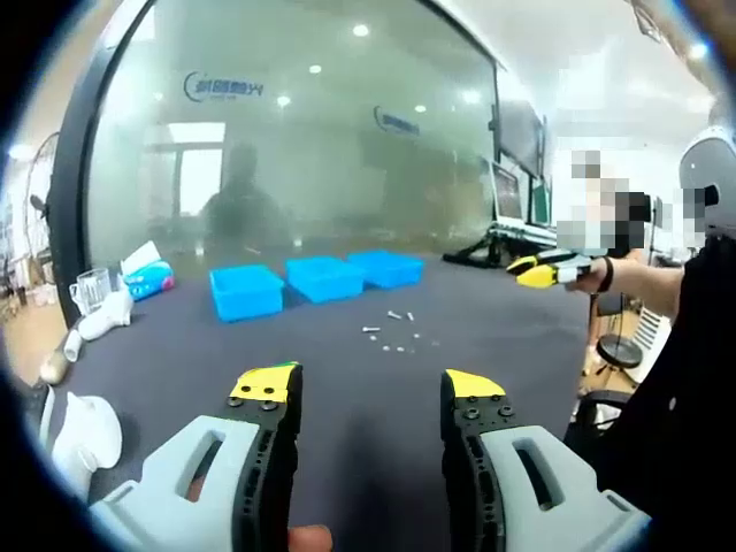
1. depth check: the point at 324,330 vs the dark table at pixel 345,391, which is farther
The point at 324,330 is the more distant one.
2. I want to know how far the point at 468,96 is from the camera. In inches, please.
Approximately 41.3 in.
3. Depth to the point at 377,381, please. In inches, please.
9.1 in, roughly.
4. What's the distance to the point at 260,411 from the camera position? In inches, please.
Looks like 2.5 in.
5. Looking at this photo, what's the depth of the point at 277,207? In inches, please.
24.7 in, roughly.
